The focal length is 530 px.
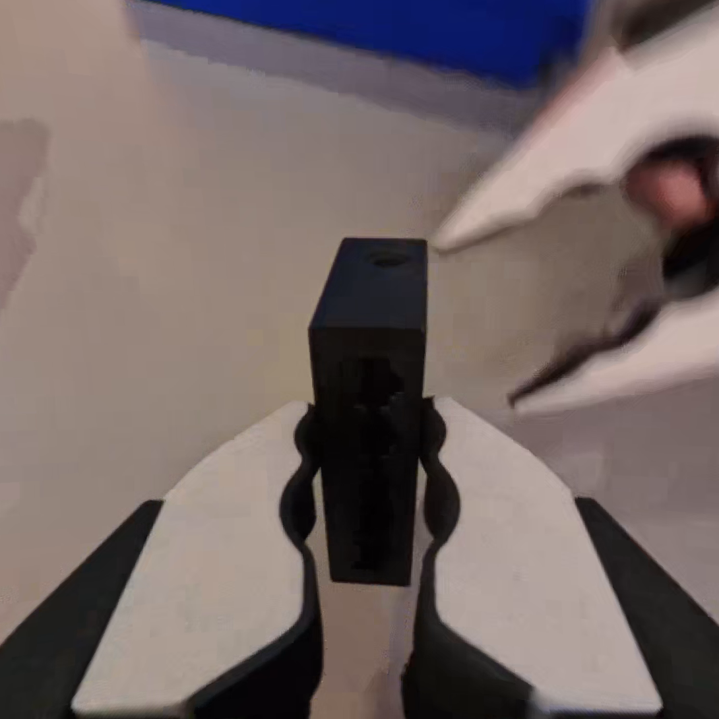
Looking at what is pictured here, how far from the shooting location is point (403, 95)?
0.34 m

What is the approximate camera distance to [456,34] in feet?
1.04

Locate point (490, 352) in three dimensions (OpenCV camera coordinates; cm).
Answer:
(6.8, 0.0, 27.5)

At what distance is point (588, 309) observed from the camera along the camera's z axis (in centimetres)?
28.0

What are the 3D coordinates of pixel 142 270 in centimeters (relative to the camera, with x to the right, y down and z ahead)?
(-11.8, -4.4, 30.9)

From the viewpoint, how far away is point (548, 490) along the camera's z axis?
0.09 m

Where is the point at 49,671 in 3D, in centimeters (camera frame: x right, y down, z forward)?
(-3.8, 3.9, 6.1)

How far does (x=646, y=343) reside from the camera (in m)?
0.15

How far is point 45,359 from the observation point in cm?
29.3

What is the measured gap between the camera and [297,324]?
0.29m

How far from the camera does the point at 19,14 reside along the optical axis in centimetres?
38.4

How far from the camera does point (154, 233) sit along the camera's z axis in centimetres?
31.7
